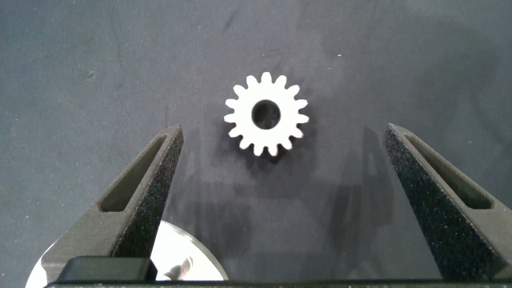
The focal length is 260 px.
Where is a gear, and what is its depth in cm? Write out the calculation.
Position in the image: (264, 92)
Edge pixels: (266, 72), (266, 146)
Apparent size = 146 - 72 = 74 px
Real size ~ 3.7 cm
Distance from the camera = focal length * real size / apparent size = 260 * 3.7 / 74 = 13.0 cm
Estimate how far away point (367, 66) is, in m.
0.150
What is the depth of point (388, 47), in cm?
14.9
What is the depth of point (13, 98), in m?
0.164
